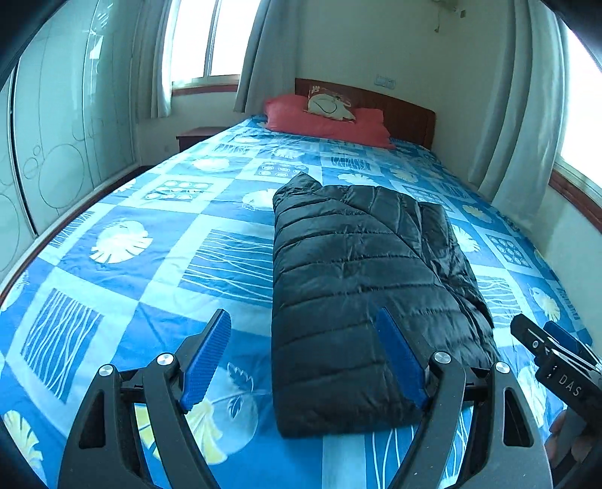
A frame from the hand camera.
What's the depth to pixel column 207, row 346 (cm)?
Around 8.1 cm.
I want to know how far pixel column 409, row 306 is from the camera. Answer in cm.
18.8 cm, roughly.
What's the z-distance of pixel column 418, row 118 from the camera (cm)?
Estimated at 134.9 cm.
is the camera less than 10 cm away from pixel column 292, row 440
No.
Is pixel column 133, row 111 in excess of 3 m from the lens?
No.
